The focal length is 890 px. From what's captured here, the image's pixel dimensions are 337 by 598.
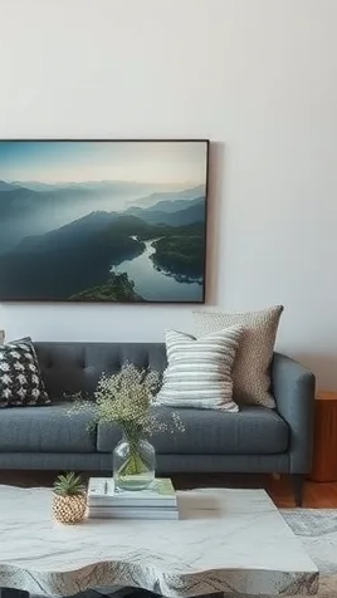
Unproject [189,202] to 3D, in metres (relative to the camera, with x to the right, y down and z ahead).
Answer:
(0.11, -0.54, 5.14)

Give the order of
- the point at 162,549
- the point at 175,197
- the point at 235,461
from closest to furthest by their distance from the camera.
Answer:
the point at 162,549, the point at 235,461, the point at 175,197

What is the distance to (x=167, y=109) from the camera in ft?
16.9

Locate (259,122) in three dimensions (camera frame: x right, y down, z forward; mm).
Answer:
(511, -998, 5177)

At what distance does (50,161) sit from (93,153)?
249 mm

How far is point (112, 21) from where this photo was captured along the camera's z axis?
511 cm

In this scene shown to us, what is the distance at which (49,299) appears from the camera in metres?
5.19

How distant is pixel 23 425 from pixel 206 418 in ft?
2.94

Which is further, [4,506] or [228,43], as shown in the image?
[228,43]

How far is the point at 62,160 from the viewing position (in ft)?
16.8

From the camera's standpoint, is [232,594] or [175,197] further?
[175,197]

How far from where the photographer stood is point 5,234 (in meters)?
5.13

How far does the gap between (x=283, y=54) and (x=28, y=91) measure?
1.46 meters

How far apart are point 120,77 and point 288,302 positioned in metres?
1.61

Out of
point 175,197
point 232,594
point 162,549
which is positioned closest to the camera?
point 162,549

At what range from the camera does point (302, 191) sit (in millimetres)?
5208

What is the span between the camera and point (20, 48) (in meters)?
5.11

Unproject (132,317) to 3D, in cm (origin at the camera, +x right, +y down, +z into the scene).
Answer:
(-21, 11, 523)

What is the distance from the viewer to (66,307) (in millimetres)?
5210

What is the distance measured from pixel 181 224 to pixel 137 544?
2743 millimetres

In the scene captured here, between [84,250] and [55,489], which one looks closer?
[55,489]

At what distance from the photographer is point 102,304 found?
17.1 feet

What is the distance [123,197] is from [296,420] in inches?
65.1
